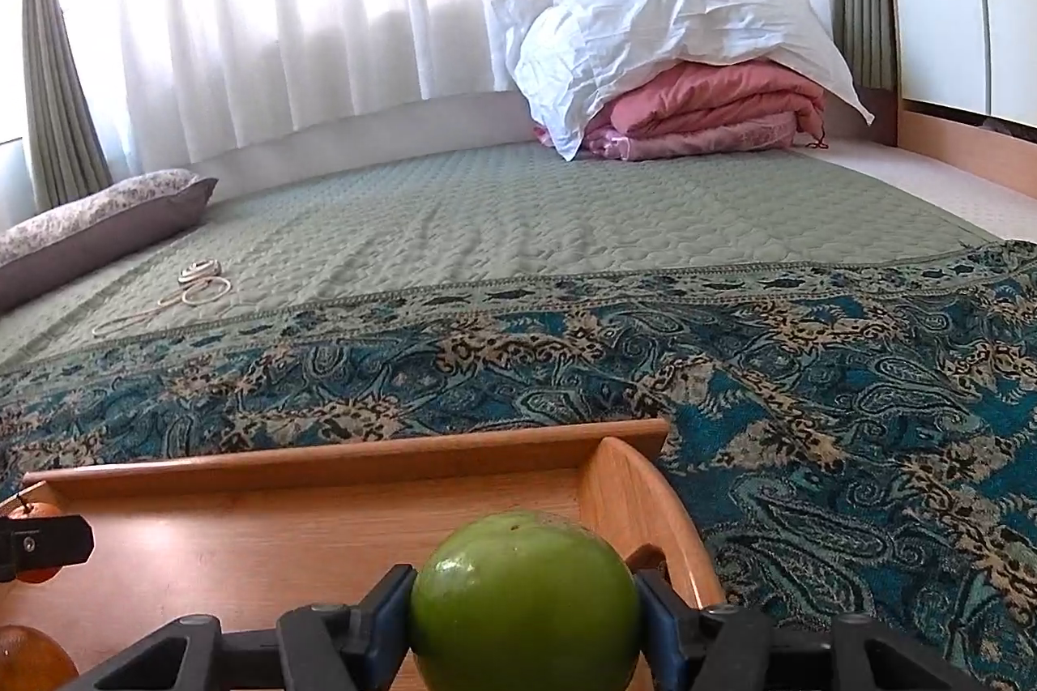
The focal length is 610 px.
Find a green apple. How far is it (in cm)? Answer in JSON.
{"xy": [526, 609], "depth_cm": 10.6}
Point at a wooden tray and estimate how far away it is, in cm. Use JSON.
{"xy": [242, 539], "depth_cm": 25.1}
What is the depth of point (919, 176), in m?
0.878
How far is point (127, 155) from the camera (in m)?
1.331
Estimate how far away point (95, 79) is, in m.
1.147
